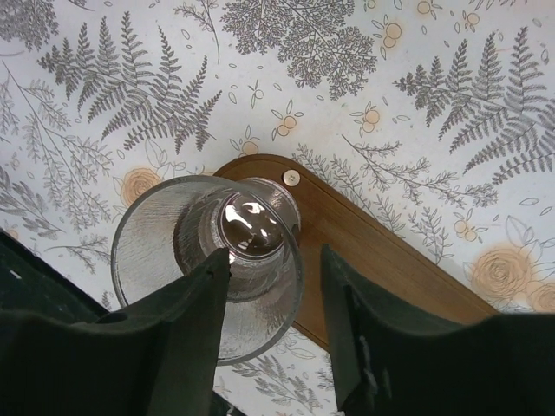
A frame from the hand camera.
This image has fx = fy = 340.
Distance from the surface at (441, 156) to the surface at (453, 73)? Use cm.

5.8 cm

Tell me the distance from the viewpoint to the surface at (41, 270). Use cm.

31.4 cm

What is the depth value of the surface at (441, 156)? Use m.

0.247 m

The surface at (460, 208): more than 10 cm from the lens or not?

yes

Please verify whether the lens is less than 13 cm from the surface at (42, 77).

no

